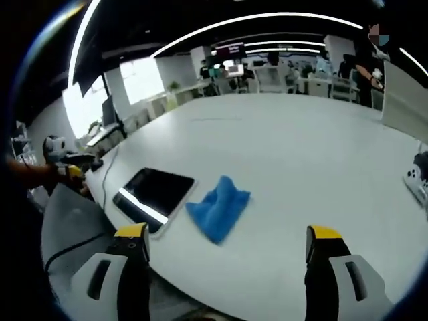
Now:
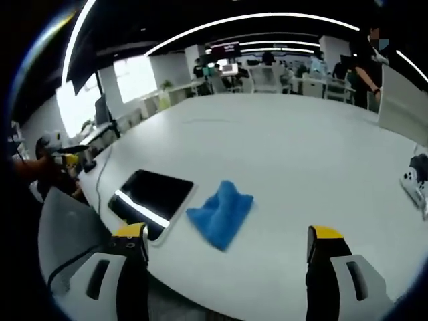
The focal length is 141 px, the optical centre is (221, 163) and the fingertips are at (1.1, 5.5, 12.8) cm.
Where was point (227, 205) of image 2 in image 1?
[225, 200]
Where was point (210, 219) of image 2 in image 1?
[208, 213]
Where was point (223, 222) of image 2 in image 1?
[220, 216]
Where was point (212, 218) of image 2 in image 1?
[210, 212]
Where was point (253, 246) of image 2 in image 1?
[249, 241]
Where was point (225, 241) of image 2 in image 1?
[221, 234]
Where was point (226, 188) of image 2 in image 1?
[224, 183]
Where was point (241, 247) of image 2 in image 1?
[238, 242]
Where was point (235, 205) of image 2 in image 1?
[232, 200]
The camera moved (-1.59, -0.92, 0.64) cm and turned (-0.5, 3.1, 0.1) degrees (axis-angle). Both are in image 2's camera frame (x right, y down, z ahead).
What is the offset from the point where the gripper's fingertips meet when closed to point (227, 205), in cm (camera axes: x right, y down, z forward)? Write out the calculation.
In image 1: (225, 200)
Lens distortion: small
With the camera's turn undone = (225, 200) rotated by (0.5, -3.1, -0.1) degrees = (217, 199)
Disparity in x = 217 - 227 = -10 px
Pixels from centre = 217 - 221 = -4 px
Depth = (focal length * move right - pixels from centre * move ahead) / disparity = (141 * (-1.59) - (-4) * 0.64) / (-10) = (-224.19 - (-2.56)) / (-10) = -221.63 / (-10) = 22.2 cm
Right of the camera = (x - centre x) * depth / focal length = (227 - 221) * 22.2 / 141 = 0.9 cm
Down from the camera = (y - centre y) * depth / focal length = (205 - 163) * 22.2 / 141 = 6.6 cm
Offset = (right, down, depth) - fingertips = (0.9, 6.6, 22.2) - (1.1, 5.5, 12.8) = (-0.2, 1.1, 9.4) cm
Between the fingers? no
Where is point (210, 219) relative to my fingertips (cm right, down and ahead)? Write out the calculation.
In image 1: (208, 213)
Lens distortion: small
With the camera's turn undone = (208, 213) rotated by (0.5, -3.1, -0.1) degrees = (200, 212)
Disparity in x = 200 - 210 = -10 px
Pixels from centre = 200 - 221 = -21 px
Depth = (focal length * move right - pixels from centre * move ahead) / disparity = (141 * (-1.59) - (-21) * 0.64) / (-10) = (-224.19 - (-13.44)) / (-10) = -210.75 / (-10) = 21.1 cm
Right of the camera ≈ -1.6 cm
Down from the camera ≈ 8.9 cm
Offset = (right, down, depth) - fingertips = (-1.6, 8.9, 21.1) - (1.1, 5.5, 12.8) = (-2.7, 3.4, 8.3) cm
Between the fingers? no
